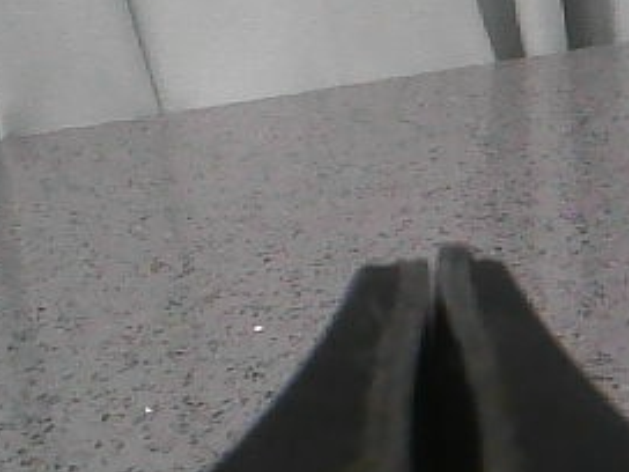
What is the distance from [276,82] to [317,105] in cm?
4.7

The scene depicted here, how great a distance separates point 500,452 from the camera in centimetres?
8.1

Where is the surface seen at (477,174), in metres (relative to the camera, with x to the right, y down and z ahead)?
(0.069, -0.025, 0.476)

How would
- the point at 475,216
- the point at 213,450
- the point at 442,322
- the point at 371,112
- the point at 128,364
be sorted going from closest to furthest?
1. the point at 442,322
2. the point at 213,450
3. the point at 128,364
4. the point at 475,216
5. the point at 371,112

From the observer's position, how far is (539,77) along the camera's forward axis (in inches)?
23.12

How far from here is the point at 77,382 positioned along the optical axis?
0.37 m

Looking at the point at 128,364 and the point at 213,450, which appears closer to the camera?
the point at 213,450

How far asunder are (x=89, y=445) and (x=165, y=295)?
0.295 ft

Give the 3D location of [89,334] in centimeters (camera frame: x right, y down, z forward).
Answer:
(-7.6, 3.2, 40.5)

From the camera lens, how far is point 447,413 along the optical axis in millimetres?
103

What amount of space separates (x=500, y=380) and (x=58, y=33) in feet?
1.84

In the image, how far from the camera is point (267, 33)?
0.63m

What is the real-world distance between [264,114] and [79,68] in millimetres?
107

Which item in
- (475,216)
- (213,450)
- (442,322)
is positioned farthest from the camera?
(475,216)

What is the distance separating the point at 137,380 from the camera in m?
0.37

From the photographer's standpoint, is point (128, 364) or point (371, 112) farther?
point (371, 112)

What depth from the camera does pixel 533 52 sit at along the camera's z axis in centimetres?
63.9

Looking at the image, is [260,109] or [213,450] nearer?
[213,450]

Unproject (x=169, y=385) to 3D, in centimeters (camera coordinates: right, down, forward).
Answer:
(-4.3, 4.4, 36.1)

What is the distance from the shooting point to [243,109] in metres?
0.62

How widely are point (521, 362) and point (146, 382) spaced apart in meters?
0.28

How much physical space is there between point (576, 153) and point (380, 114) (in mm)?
126

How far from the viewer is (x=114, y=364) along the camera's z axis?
38.0 centimetres
